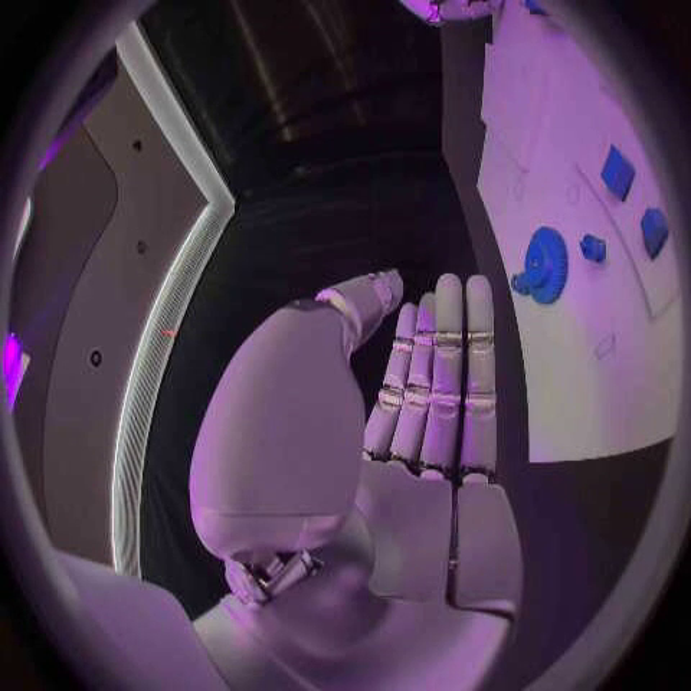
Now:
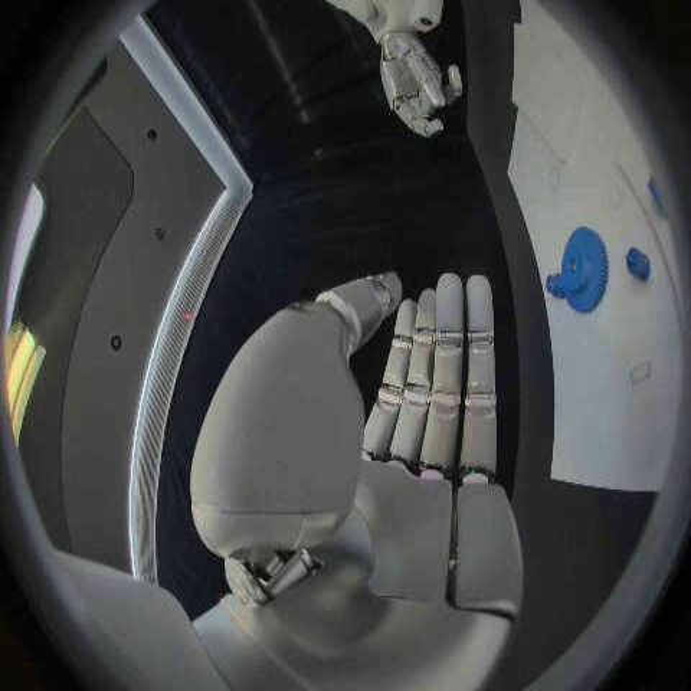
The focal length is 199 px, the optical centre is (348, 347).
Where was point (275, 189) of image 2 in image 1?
[256, 205]
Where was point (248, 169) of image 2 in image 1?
[230, 184]
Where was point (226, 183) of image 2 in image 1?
[209, 198]
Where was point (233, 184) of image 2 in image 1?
[216, 200]
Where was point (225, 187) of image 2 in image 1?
[207, 202]
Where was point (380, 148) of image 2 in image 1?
[359, 166]
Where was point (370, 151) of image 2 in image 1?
[349, 169]
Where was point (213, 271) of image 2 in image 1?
[194, 287]
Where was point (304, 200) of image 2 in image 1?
[285, 217]
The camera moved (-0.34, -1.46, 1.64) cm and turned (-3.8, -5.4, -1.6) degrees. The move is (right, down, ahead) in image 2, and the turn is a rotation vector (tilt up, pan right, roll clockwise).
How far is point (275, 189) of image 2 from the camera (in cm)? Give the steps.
Match in image 1: (256, 205)
Lens distortion: too large to triangulate
Depth by eye ≈ 130.7 cm
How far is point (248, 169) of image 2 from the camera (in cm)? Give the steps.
Match in image 1: (230, 184)
Lens distortion: too large to triangulate
Depth by eye ≈ 132.6 cm
